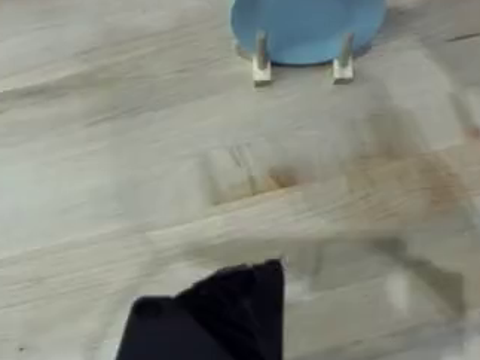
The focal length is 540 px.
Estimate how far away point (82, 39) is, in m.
0.462
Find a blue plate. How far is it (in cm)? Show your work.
Location: (309, 5)
Edges: (232, 15), (384, 15)
Apparent span = 384 - 232 = 152 px
Actual span ≈ 11.2 cm
Depth = focal length × actual span / apparent span = 540 × 11.2 / 152 = 39.8 cm
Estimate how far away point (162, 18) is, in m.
0.465
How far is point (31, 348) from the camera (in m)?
0.440
